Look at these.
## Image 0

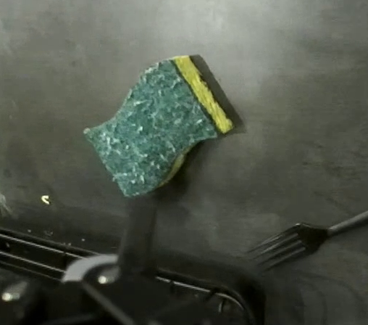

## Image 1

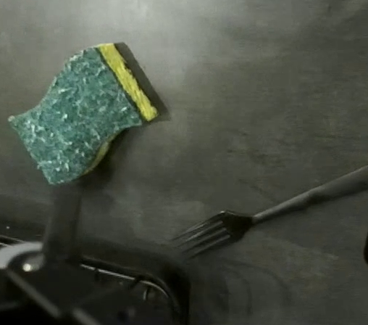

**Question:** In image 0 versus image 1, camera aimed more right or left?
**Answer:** left

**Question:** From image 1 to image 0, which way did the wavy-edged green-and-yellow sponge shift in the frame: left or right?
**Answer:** right

